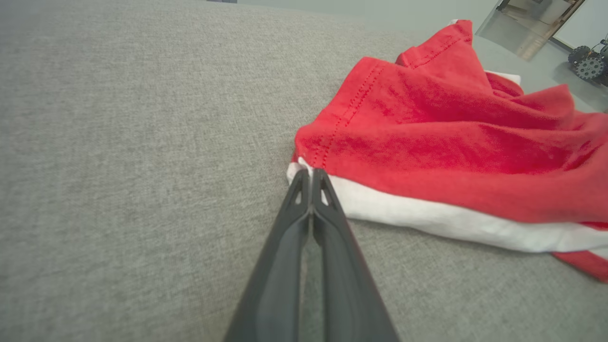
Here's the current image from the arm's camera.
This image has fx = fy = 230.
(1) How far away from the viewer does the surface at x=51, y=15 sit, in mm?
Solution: approximately 153 mm
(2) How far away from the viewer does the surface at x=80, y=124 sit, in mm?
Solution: approximately 101 mm
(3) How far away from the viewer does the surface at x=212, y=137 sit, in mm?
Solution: approximately 113 mm
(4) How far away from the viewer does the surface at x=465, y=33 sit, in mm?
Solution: approximately 205 mm
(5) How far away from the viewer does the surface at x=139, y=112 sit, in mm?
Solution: approximately 113 mm
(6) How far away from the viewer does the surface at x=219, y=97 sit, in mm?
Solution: approximately 132 mm
